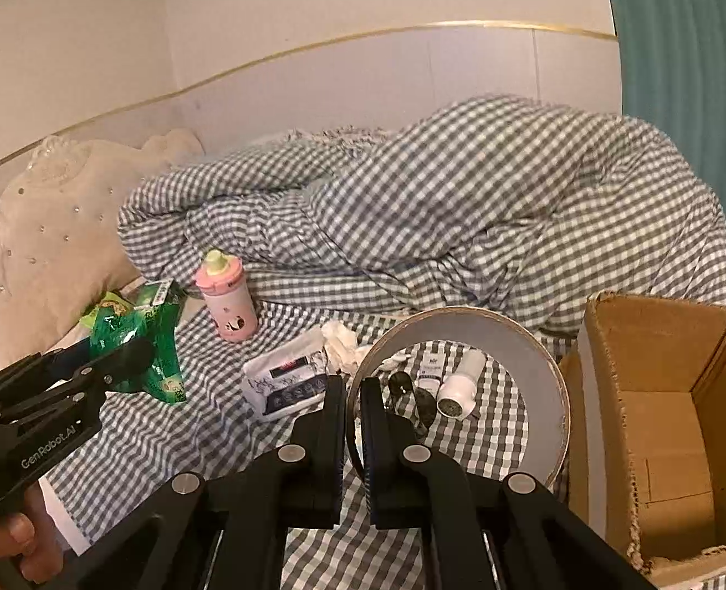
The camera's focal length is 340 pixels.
Question: Estimate how far from the lens the spot at pixel <591, 427> is.
1) 9cm
2) 14cm
3) 23cm
4) 37cm
Answer: 3

Question: what's the real distance the spot at pixel <388, 36> to the spot at pixel <230, 215>
1) 34cm
2) 97cm
3) 57cm
Answer: 2

Question: Which of these two is further from the camera: the spot at pixel <77, 455>, the spot at pixel <474, 25>?
1) the spot at pixel <474, 25>
2) the spot at pixel <77, 455>
Answer: 1

Question: Between the spot at pixel <388, 36> and the spot at pixel <401, 299>, what's closest to the camera?
1) the spot at pixel <401, 299>
2) the spot at pixel <388, 36>
Answer: 1

Question: distance camera the spot at pixel <305, 108>
1) 30cm
2) 62cm
3) 129cm
Answer: 3

Question: What depth does the camera see the spot at pixel <230, 215> at?
1) 62cm
2) 124cm
Answer: 1

Question: Could you work out the distance between the spot at pixel <77, 455> and the spot at pixel <401, 299>?
1) 28cm
2) 13cm
3) 60cm
4) 132cm
Answer: 3

